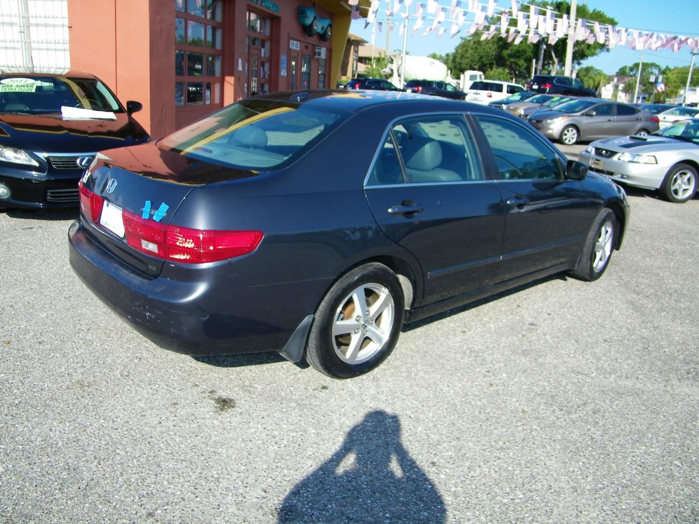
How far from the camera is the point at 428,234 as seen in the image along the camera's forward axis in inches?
153

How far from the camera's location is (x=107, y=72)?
11.2m

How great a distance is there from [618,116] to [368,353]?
60.1 ft

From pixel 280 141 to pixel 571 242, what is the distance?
2.86 meters

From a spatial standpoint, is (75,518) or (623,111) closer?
(75,518)

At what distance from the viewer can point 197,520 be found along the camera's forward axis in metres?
2.52

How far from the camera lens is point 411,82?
37.3 meters

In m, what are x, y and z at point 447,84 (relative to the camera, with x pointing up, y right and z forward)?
(10.60, 5.84, 37.75)

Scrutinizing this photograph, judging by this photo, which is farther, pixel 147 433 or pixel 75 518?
pixel 147 433

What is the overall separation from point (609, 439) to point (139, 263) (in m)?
2.65

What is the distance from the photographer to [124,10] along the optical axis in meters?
10.9

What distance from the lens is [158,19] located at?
11.1 meters

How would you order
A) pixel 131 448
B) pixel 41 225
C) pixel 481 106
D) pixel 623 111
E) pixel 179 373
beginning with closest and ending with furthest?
pixel 131 448 < pixel 179 373 < pixel 481 106 < pixel 41 225 < pixel 623 111

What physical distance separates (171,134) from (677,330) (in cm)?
414

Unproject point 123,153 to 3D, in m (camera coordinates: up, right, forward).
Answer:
(0.66, -1.38, 3.85)

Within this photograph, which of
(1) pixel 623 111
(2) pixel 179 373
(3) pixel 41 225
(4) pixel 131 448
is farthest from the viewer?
(1) pixel 623 111

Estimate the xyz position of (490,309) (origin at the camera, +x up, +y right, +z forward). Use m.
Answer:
(-0.39, 1.13, 5.09)

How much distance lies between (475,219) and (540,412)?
1319mm

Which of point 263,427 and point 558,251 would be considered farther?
point 558,251

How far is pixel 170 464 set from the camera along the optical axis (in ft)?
9.36

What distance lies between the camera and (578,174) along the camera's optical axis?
5.11m

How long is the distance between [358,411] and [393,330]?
0.62m

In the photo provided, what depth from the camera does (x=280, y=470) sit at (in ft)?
9.44
